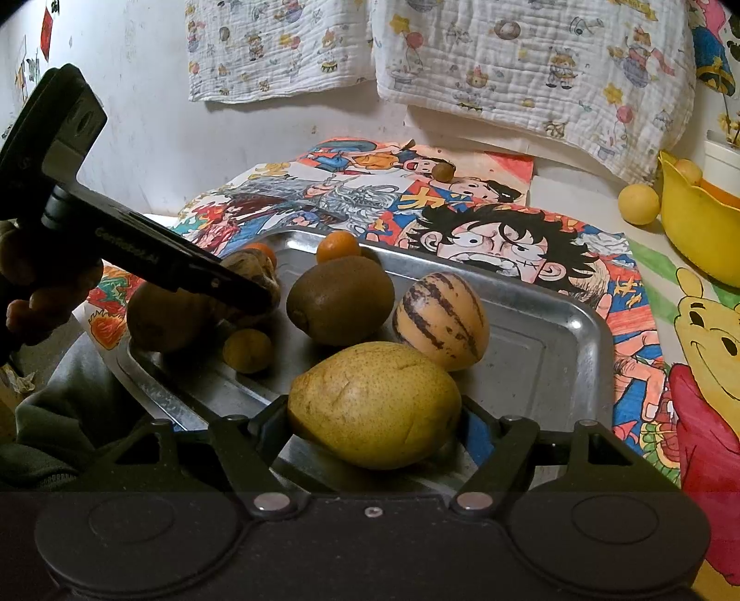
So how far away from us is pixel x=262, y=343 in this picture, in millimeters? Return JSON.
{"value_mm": 192}
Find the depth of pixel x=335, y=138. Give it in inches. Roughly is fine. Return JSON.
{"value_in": 23}
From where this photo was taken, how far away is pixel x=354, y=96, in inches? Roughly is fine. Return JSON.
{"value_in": 20}
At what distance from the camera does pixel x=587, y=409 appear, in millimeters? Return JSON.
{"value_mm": 155}
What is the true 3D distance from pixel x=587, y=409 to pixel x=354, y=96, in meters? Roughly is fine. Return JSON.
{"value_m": 0.59}
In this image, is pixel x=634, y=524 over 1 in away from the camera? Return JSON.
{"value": true}
